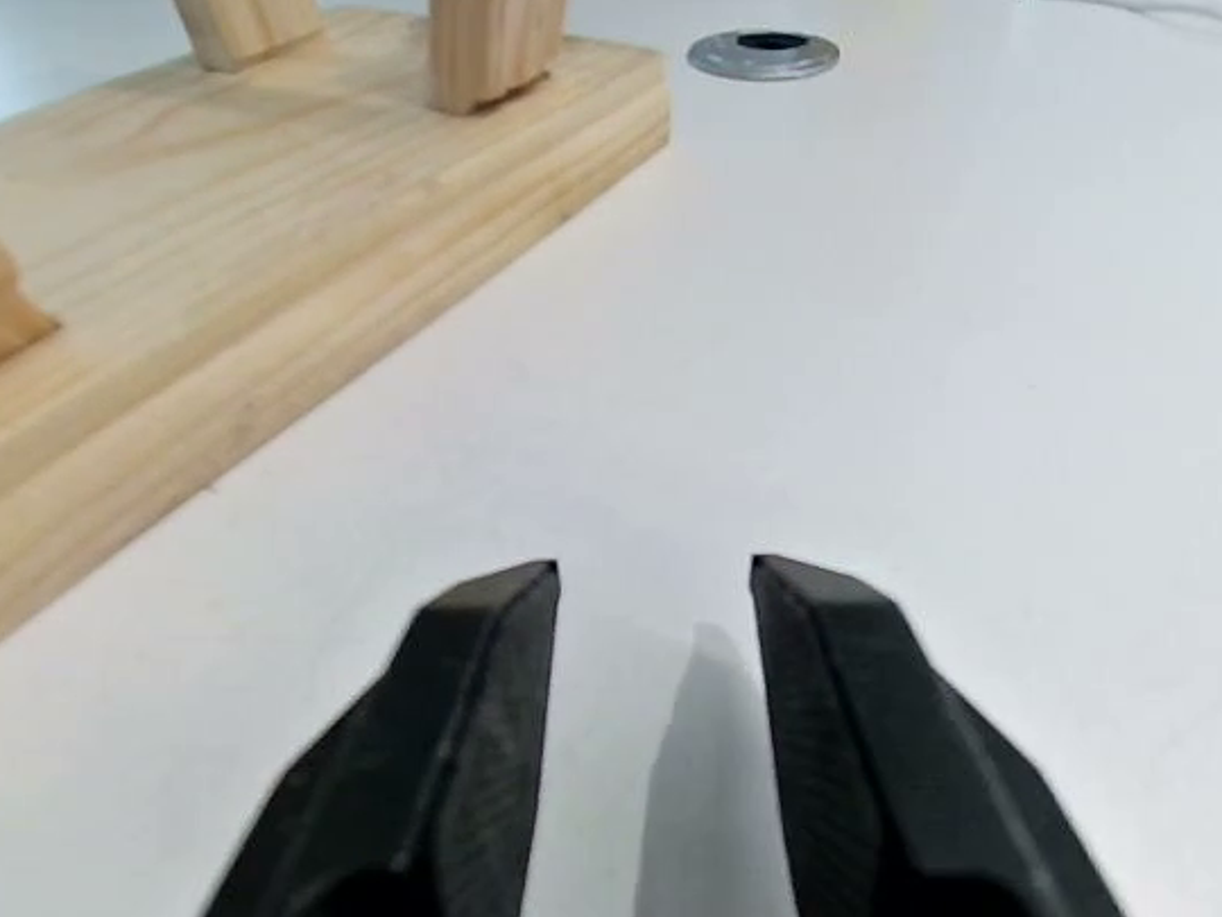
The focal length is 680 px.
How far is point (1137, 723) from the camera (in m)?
0.096
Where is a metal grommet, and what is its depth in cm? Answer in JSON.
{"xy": [768, 55], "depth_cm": 27.1}
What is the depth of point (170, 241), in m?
0.142
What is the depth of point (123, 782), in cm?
9.5
